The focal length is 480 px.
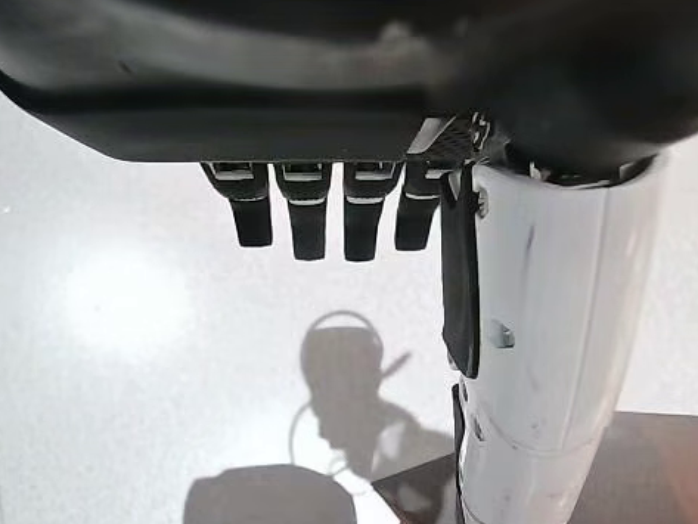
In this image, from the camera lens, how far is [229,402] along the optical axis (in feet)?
1.77

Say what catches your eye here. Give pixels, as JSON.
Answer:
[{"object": "low dark brown box", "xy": [682, 504]}]

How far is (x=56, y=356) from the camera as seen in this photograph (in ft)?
1.80

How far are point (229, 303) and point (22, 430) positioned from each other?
0.26 m

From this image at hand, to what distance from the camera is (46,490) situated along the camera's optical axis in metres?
0.50

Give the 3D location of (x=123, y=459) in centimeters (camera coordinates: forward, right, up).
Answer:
(51.3, -24.9, -21.8)

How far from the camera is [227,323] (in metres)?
0.57

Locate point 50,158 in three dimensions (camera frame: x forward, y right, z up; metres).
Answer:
(0.632, -0.392, 0.135)

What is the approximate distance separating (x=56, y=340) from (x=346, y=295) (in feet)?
1.13

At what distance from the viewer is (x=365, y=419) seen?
542mm

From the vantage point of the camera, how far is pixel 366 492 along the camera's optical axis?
0.52 meters

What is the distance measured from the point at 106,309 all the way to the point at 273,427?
246mm

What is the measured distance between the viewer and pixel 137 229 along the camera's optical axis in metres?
0.61

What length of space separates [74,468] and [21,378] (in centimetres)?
12.3

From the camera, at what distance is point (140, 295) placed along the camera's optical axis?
577 millimetres
